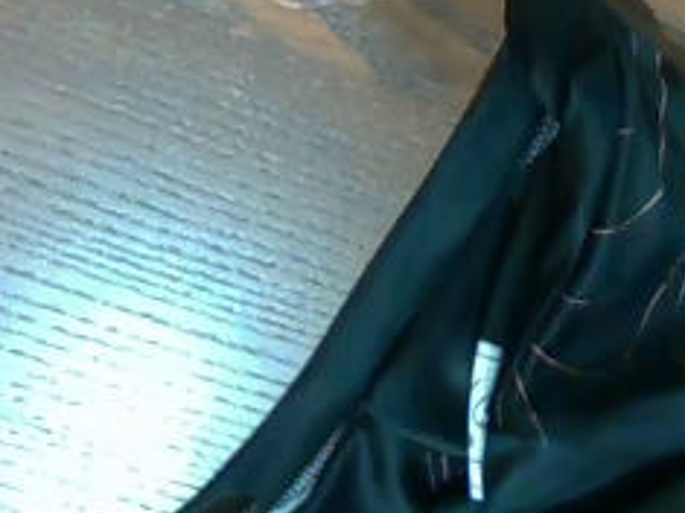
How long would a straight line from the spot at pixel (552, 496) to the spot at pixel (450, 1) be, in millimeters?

123 mm

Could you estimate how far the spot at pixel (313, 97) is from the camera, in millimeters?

231 mm

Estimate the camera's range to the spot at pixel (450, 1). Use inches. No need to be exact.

9 in

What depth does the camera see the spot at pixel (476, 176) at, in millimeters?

231 mm

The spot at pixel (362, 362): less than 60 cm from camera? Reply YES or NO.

YES

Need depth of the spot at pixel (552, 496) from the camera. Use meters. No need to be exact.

0.23 m

